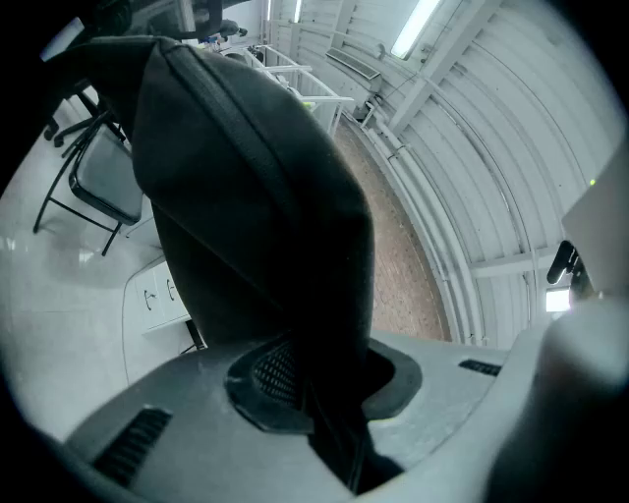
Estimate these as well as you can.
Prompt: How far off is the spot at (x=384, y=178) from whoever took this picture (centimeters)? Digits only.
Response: 172.9

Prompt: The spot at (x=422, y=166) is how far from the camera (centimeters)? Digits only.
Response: 152.9

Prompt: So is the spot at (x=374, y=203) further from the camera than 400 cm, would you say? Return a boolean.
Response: False

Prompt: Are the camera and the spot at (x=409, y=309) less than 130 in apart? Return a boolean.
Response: True

